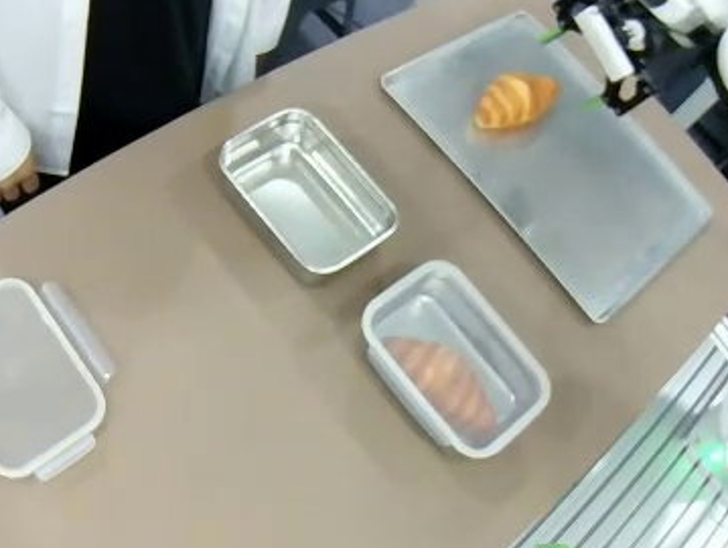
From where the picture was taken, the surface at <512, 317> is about 82.8 centimetres away.
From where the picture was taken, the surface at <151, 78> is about 80.2 centimetres away.
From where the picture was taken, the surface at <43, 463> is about 62.4 centimetres away.
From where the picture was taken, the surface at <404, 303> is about 78.4 centimetres away.
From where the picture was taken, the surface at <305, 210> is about 81.5 centimetres away.
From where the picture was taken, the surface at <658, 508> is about 92.6 centimetres away.
